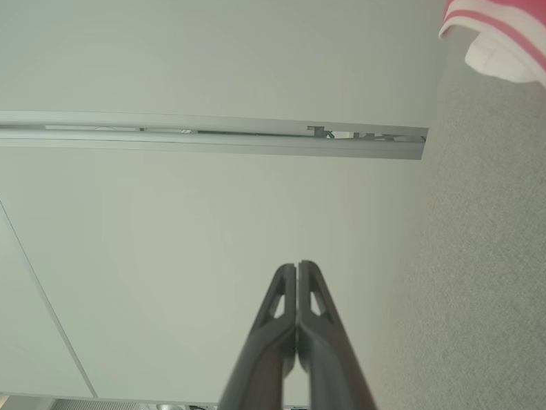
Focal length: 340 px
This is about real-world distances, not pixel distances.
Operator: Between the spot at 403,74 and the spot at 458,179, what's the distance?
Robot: 0.456 m
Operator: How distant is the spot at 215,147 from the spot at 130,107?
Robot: 0.182 m
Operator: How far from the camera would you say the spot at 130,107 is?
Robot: 0.725 m
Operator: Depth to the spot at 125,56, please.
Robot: 0.687 m
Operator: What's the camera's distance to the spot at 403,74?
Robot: 0.665 m
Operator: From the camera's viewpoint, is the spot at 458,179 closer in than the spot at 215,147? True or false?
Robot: true
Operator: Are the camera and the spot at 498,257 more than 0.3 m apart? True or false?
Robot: false
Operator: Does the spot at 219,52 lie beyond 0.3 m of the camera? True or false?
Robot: true
